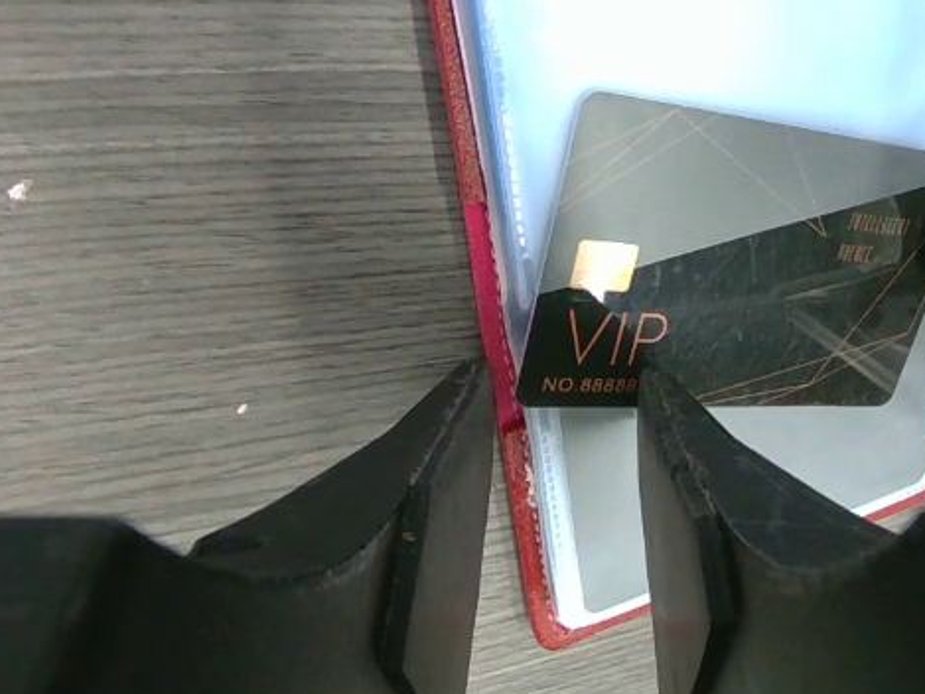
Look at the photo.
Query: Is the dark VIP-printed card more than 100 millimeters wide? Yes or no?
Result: no
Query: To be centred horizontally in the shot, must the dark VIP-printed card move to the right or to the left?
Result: left
